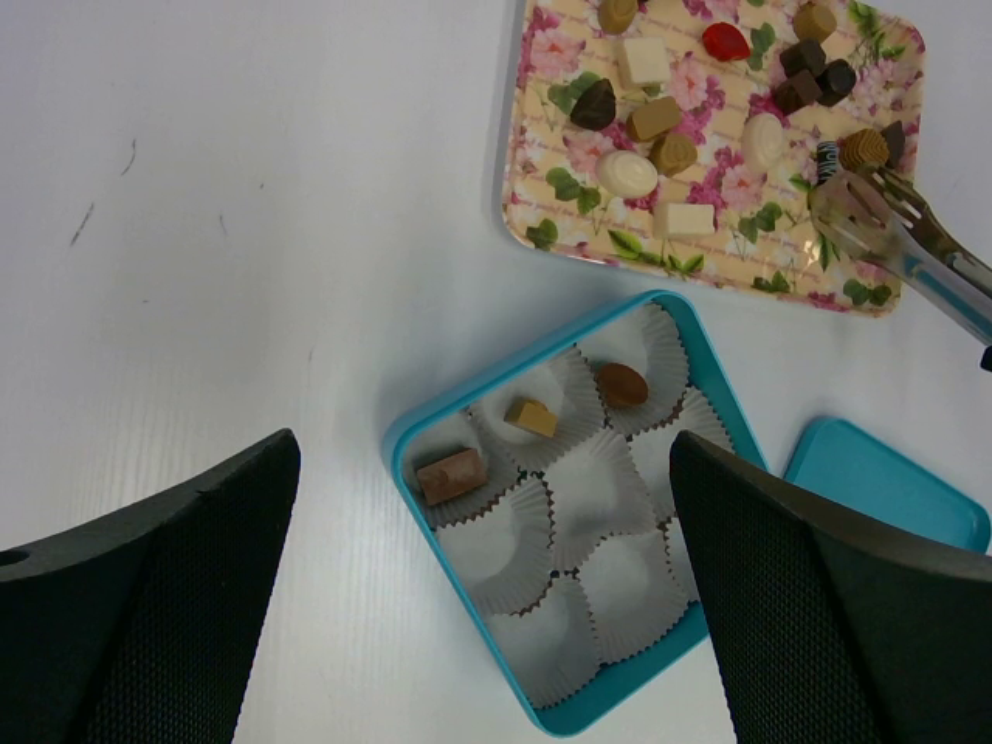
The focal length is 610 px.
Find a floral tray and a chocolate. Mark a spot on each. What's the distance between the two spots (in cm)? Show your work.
Floral tray: at (766, 248), depth ≈ 40.4 cm
Chocolate: at (594, 112), depth ≈ 35.4 cm
Difference in the image plane ≈ 14.1 cm
Depth difference = 40.4 - 35.4 = 5.0 cm
Distance = √(difference in the image plane² + depth difference²) = √(14.1² + 5.0²) = 15.0 cm
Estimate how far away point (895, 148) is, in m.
0.422
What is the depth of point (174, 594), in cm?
9.2
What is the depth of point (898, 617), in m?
0.068
